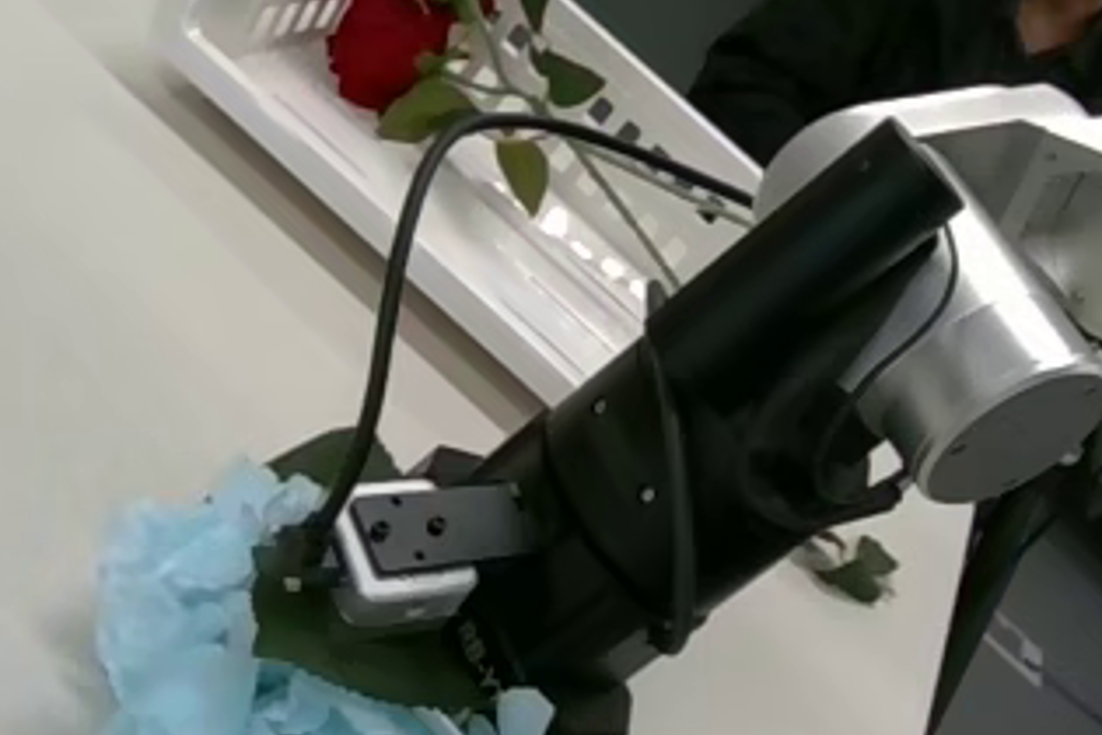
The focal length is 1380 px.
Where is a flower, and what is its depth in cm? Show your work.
Position in the image: (383, 36)
Endpoints: (340, 18), (417, 67)
Span in the image = sqrt((417 - 340)^2 + (67 - 18)^2) = 91 px
Real span: about 5.6 cm
Depth = focal length * real span / span in the image = 1380 * 5.6 / 91 = 84.9 cm
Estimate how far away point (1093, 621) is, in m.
3.116
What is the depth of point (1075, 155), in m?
0.478
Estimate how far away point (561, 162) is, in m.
0.947
